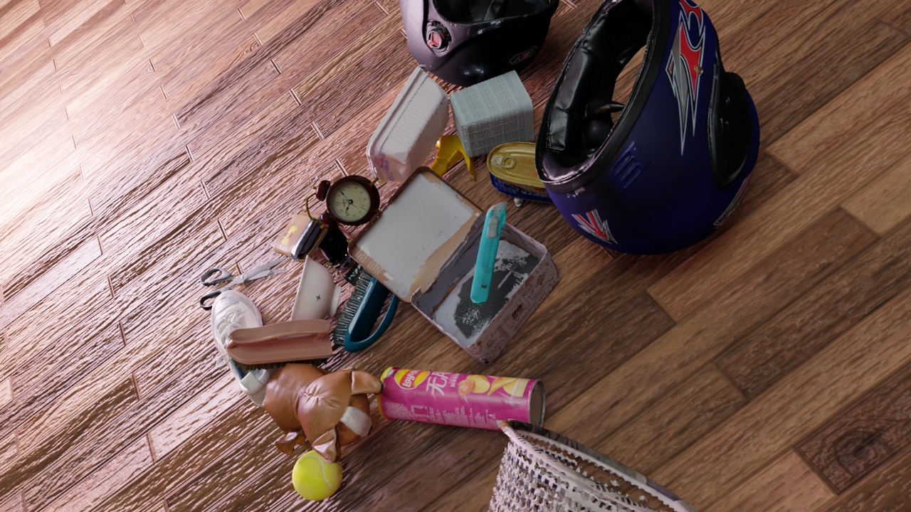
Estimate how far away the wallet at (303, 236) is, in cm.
108.8
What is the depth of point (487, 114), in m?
0.978
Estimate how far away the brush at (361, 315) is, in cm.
97.5
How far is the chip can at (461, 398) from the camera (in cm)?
84.7
